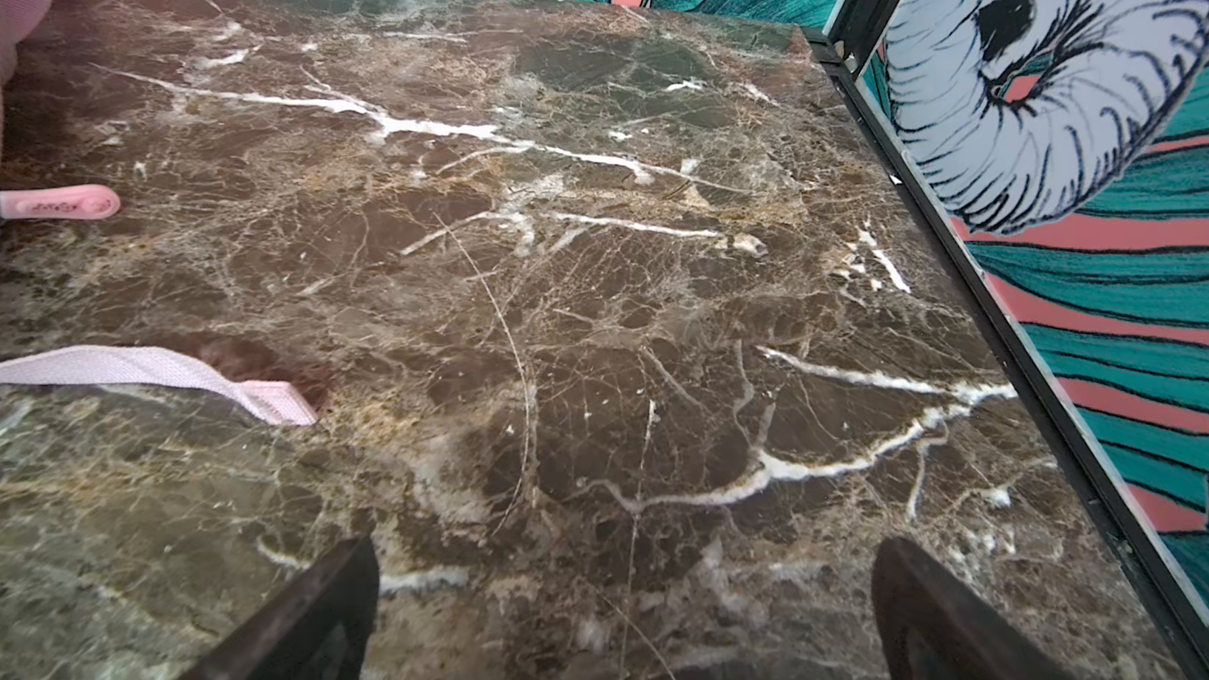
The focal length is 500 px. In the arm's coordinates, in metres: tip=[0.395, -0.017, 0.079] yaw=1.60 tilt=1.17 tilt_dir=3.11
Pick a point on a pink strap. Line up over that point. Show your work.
Pink strap: pixel (81, 364)
Spot straight below the gripper: (584, 623)
Offset right in the picture: about -0.160 m
Offset up in the picture: about 0.060 m
Picture right, in the arm's axes = (cos(yaw), sin(yaw)) = (cos(1.60), sin(1.60)) = (-0.029, 1.000)
Picture up, in the arm's axes = (-sin(yaw), cos(yaw)) = (-1.000, -0.029)
Move = offset right * picture right + offset up * picture up = -0.160 * (-0.029, 1.000) + 0.060 * (-1.000, -0.029) = (-0.055, -0.162) m
Target = tip + move = (0.395, -0.017) + (-0.055, -0.162) = (0.340, -0.179) m
Distance to move = sqrt((-0.055)^2 + (-0.162)^2) = 0.171 m
Lined up before the move (within 0.02 m)? 0.171 >= 0.02, so no
